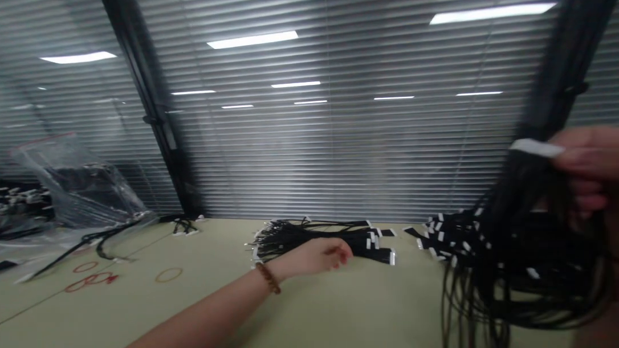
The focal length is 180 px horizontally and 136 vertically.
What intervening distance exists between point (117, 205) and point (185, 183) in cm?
19.9

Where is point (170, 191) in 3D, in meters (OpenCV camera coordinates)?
(-0.562, 0.100, 0.768)

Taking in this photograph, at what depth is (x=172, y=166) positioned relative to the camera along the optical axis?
63.8 cm

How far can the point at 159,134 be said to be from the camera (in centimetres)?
60.6

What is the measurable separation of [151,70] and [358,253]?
860 mm

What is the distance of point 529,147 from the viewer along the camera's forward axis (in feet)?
0.325

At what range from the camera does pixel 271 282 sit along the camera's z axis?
226mm

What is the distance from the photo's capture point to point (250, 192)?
2.222 feet

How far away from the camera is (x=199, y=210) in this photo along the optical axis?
0.695 m

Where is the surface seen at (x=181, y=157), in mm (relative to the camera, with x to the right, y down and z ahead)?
(-429, -74, 645)

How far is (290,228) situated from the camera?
515mm

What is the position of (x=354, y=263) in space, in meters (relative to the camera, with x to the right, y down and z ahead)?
(0.083, 0.218, 0.312)

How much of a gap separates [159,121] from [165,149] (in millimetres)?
112

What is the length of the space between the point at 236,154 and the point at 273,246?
423mm

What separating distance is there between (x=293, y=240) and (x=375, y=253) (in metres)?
0.205

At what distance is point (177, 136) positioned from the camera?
2.045 feet

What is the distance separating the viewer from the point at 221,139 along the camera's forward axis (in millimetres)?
635
